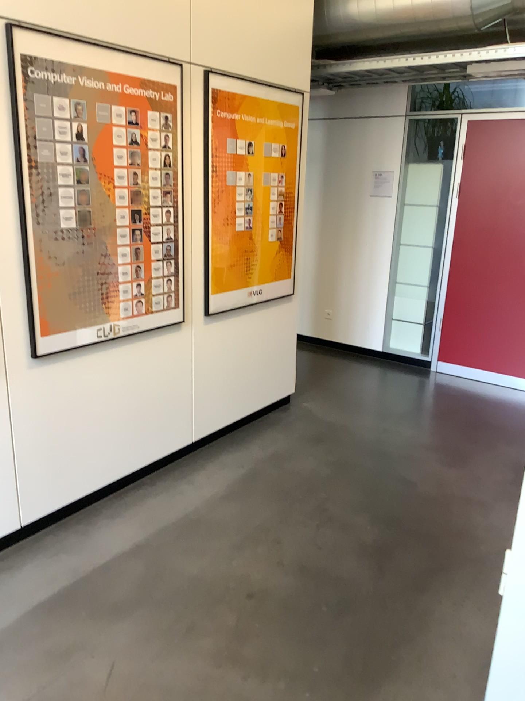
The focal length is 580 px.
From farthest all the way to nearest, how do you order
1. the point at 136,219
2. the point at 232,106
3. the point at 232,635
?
the point at 232,106 > the point at 136,219 > the point at 232,635

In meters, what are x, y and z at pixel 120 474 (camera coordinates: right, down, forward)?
(-0.74, 0.69, 3.05)

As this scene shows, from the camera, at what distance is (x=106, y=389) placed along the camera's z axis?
2873 mm

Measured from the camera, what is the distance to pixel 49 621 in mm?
2160

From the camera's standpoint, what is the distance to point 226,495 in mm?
3049

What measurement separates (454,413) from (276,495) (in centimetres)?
181

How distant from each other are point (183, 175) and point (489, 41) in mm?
2343

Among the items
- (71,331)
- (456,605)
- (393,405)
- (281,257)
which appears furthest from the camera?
(393,405)

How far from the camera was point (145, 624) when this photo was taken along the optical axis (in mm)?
2154

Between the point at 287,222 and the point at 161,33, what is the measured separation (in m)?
1.39

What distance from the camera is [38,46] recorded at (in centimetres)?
226

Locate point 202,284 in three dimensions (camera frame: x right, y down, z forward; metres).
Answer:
(-0.34, -0.33, 3.32)

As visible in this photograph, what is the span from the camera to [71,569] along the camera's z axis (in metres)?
2.45

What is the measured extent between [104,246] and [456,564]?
6.99ft

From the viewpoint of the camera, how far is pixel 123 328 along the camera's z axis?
9.38 ft

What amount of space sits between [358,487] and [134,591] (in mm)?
1364

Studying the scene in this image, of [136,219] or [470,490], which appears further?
[470,490]

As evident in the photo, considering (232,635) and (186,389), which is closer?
(232,635)

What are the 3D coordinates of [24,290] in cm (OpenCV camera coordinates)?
(-98, -22, 240)

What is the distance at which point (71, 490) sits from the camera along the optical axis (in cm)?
280

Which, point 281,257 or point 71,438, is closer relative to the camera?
point 71,438

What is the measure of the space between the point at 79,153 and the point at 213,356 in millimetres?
1467

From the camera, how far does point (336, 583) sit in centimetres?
241
